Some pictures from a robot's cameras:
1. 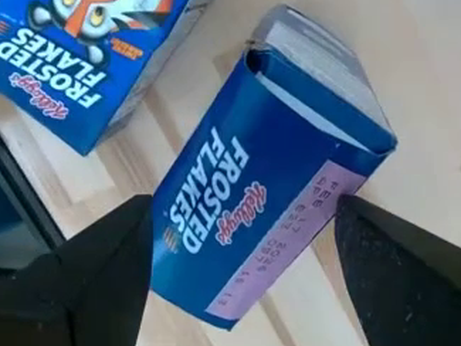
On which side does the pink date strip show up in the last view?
right
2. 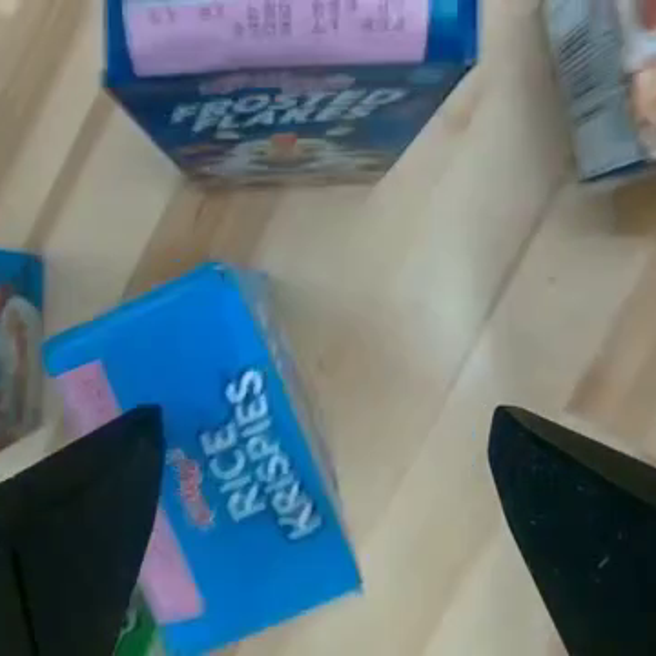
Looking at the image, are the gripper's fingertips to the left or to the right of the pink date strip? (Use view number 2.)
right
